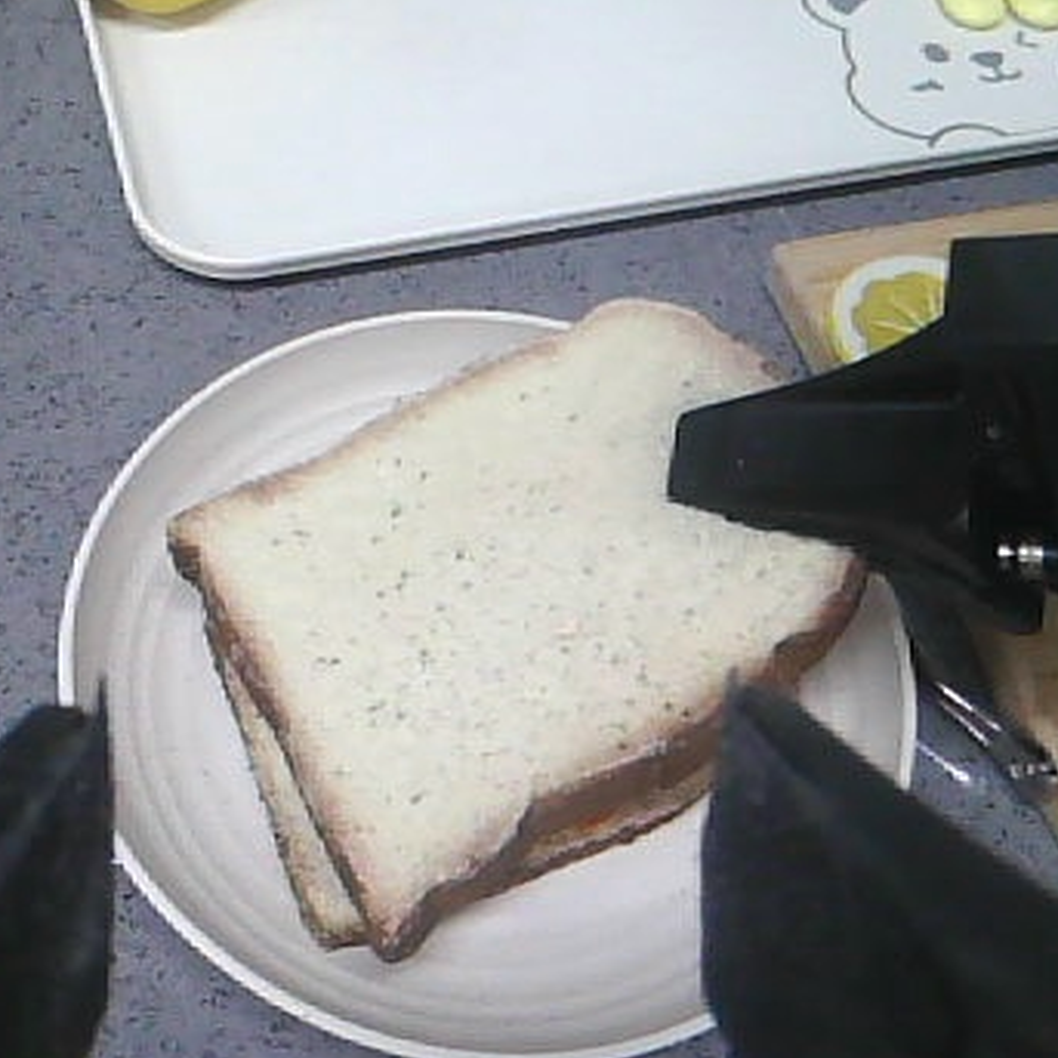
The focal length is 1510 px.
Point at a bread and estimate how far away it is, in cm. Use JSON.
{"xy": [479, 640], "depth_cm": 32.2}
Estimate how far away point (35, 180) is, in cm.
47.0
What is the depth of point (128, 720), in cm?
34.9
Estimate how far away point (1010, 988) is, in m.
0.075
